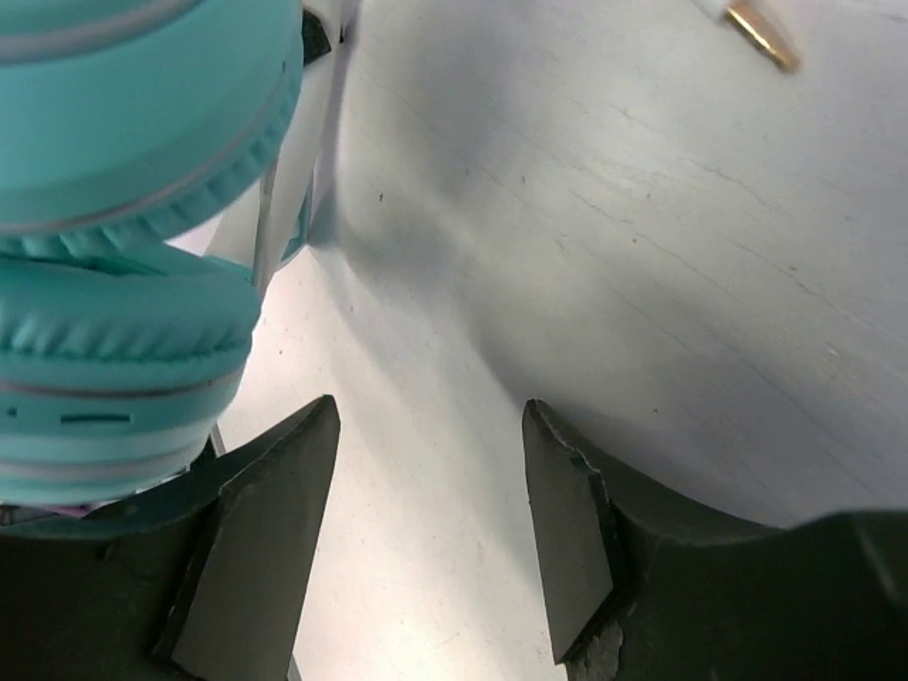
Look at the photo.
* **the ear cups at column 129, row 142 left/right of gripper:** left
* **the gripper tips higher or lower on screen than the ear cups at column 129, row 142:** lower
